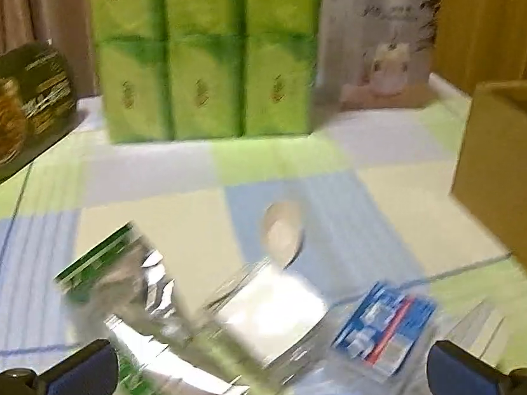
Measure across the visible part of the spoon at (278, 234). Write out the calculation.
True span ≈ 3.7 cm
Edge pixels: (260, 234), (303, 234)
Apparent span = 303 - 260 = 43 px
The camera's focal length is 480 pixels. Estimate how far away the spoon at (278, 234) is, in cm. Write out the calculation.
Distance = focal length × true span / apparent span = 480 × 3.7 / 43 = 41.3 cm
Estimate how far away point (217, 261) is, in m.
0.396
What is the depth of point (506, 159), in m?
0.392
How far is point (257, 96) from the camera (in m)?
0.533
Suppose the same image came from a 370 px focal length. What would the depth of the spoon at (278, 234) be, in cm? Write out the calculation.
Distance = focal length × true span / apparent span = 370 × 3.7 / 43 = 31.8 cm
